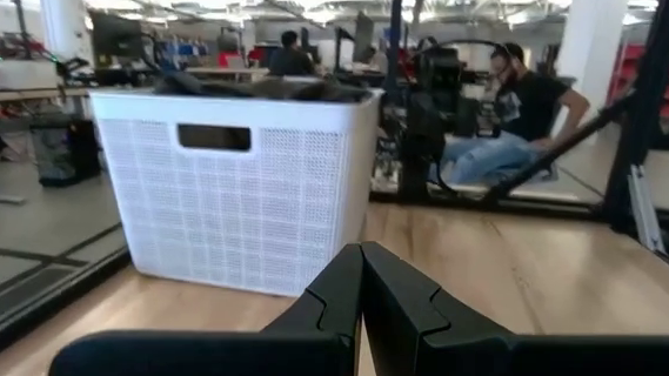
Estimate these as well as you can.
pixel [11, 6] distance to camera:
3.91 m
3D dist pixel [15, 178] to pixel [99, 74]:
1.27 m
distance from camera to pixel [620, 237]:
0.65 m
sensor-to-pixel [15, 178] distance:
3.48 m
